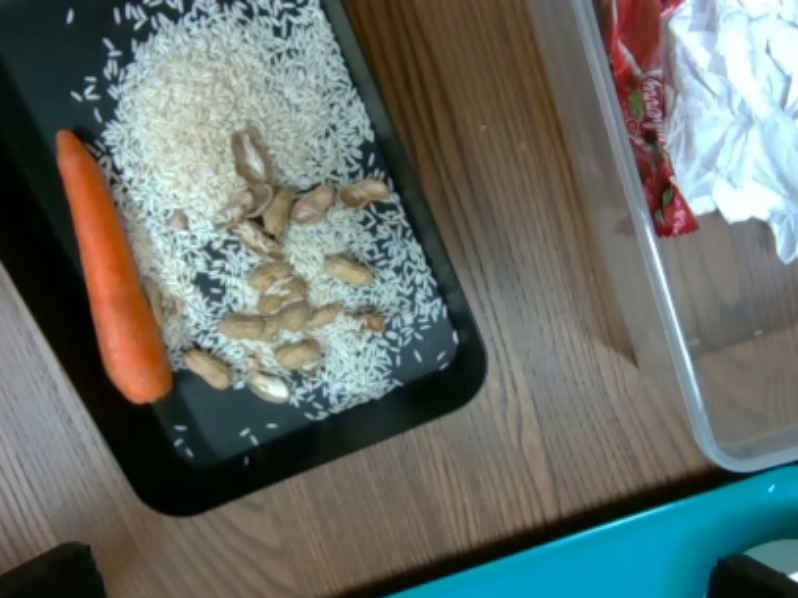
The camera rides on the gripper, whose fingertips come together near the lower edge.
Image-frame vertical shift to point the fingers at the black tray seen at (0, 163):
up
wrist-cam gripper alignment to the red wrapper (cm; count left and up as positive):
(-9.4, +7.2)
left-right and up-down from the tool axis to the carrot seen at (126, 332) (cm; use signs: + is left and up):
(+13.6, -5.3)
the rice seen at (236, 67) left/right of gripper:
left
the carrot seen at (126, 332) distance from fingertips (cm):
25.5
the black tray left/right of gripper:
left
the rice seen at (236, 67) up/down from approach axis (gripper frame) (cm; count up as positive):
+6.3
